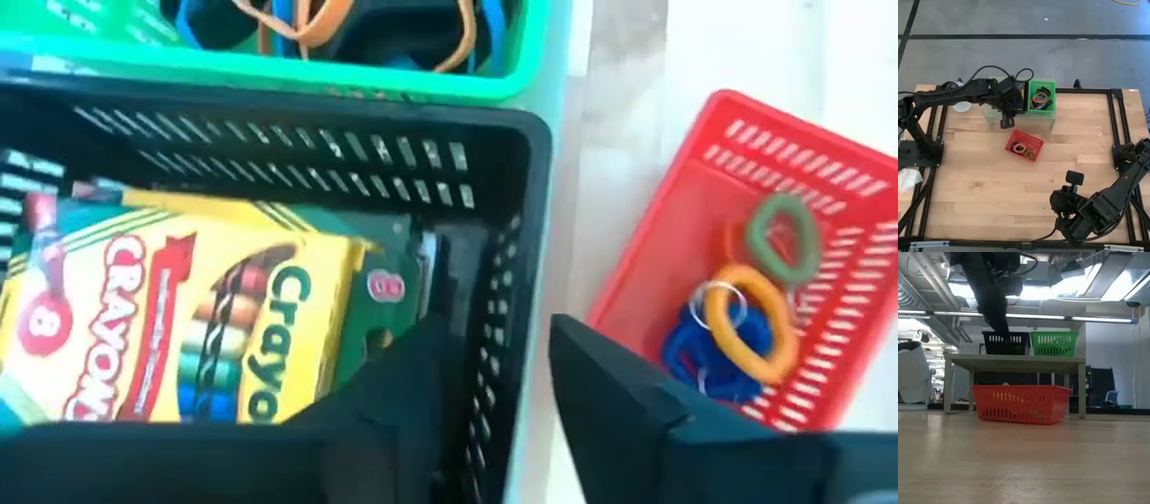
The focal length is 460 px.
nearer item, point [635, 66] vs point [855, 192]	point [855, 192]
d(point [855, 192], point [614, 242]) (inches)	4.7
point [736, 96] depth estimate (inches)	8.7
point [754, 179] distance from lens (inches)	10.1
